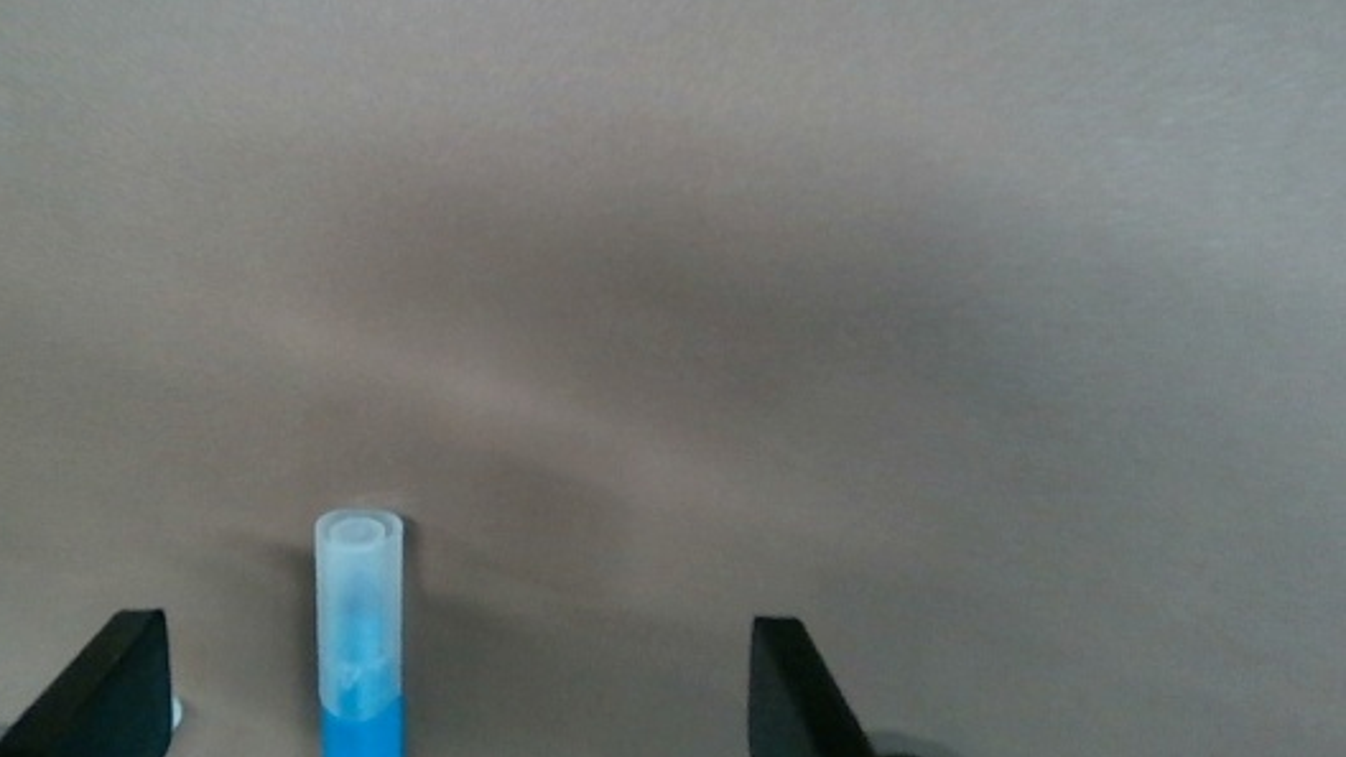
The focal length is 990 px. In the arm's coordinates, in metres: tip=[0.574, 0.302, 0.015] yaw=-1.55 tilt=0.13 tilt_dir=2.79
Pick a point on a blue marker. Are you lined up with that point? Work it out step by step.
Blue marker: pixel (358, 544)
Going straight down, the gripper lands at: (480, 587)
Gap right in the picture ≈ -0.021 m
Gap up in the picture ≈ 0.010 m
Picture right, in the arm's axes = (cos(yaw), sin(yaw)) = (cos(-1.55), sin(-1.55)) = (0.021, -1.000)
Picture up, in the arm's axes = (-sin(yaw), cos(yaw)) = (1.000, 0.021)
Move = gap right × picture right + gap up × picture up = -0.021 × (0.021, -1.000) + 0.010 × (1.000, 0.021) = (0.010, 0.021) m
Goal = tip + move = (0.574, 0.302) + (0.010, 0.021) = (0.584, 0.323) m
Distance to move = √(0.010² + 0.021²) = 0.023 m
Lined up (within 0.02 m)? 0.023 ≥ 0.02, so no
